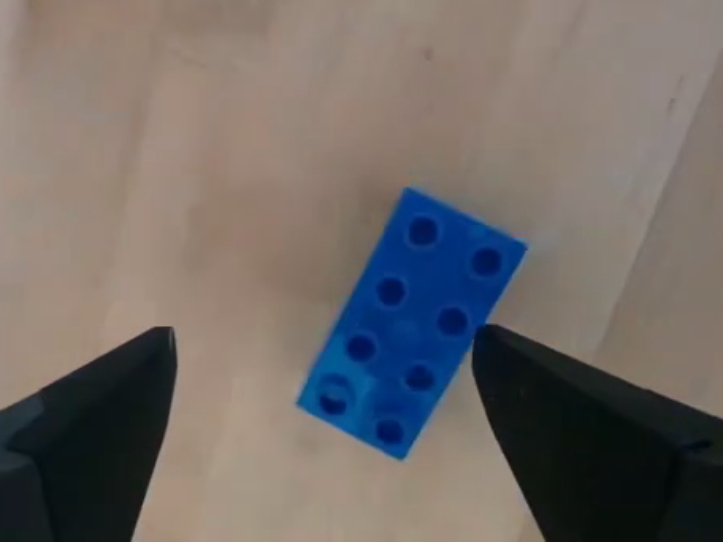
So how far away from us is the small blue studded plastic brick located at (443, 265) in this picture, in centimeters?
about 11.8 cm
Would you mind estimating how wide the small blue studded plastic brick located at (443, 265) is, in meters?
about 0.029 m
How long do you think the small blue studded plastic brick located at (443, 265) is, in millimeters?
about 60 mm
